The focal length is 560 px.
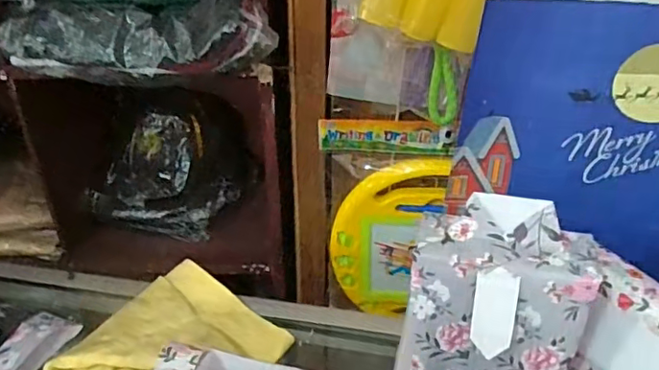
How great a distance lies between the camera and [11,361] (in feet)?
1.579

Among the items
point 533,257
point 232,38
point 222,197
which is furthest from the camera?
point 222,197

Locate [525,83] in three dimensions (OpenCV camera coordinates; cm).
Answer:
(18.1, -9.4, 53.4)

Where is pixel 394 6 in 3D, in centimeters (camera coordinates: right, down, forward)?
(6.2, -17.2, 55.1)

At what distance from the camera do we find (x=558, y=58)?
1.707 feet

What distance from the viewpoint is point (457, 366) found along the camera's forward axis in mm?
480

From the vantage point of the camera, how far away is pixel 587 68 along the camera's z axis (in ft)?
1.711

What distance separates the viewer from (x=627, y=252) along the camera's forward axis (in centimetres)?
55.6

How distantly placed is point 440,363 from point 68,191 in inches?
25.65

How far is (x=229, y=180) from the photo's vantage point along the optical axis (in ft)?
3.153

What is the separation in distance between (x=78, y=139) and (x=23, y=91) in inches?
4.72

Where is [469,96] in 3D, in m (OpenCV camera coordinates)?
(0.132, -0.084, 0.542)

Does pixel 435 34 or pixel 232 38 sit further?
pixel 232 38

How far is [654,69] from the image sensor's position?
515 mm

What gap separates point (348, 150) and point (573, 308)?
0.370 m

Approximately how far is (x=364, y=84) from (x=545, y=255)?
1.101 feet

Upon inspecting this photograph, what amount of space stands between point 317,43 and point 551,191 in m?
0.309

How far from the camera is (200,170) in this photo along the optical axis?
92.7 centimetres

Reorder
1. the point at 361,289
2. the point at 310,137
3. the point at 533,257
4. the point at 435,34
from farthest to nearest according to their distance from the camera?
1. the point at 361,289
2. the point at 310,137
3. the point at 435,34
4. the point at 533,257

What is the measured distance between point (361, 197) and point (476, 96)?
25.6 cm

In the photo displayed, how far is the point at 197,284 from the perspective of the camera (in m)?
0.592

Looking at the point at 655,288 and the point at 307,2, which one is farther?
the point at 307,2
